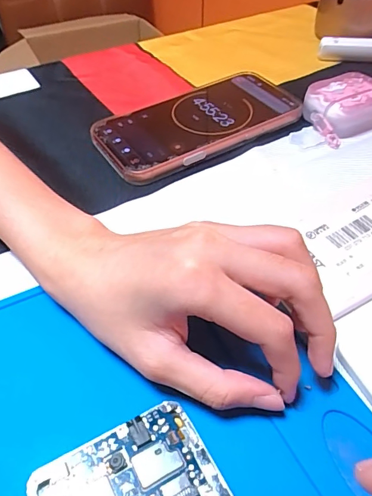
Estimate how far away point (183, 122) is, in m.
0.342
